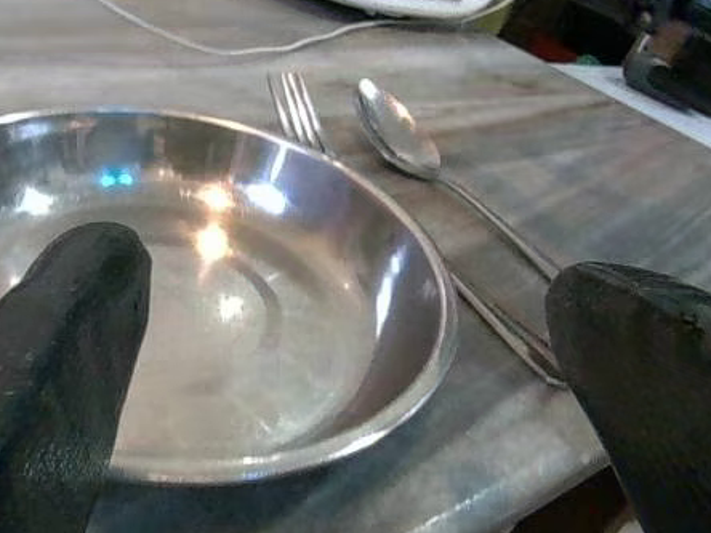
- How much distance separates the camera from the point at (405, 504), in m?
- Roughly 0.174 meters
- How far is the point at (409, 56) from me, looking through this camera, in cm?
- Roughly 52.1 centimeters
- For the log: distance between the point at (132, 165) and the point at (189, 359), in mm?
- Roughly 81 millimeters
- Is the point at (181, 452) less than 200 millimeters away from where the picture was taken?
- Yep
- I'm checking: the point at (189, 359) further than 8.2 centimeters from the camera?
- Yep
